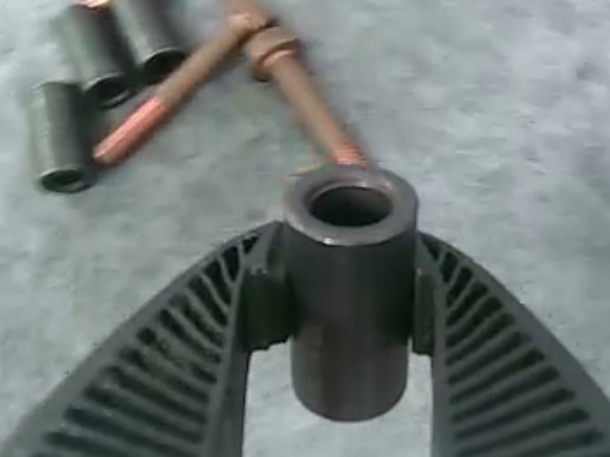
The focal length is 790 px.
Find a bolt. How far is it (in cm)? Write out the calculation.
Location: (247, 14)
Edge pixels: (98, 162), (258, 2)
Size in pixels = √((258 - 98)² + (162 - 2)²) = 226 px
Physical size ≈ 7.3 cm
Distance = focal length · physical size / size in pixels = 790 · 7.3 / 226 = 25.5 cm
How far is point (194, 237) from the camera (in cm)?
24.9
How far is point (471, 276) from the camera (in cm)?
11.9
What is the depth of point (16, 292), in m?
0.25
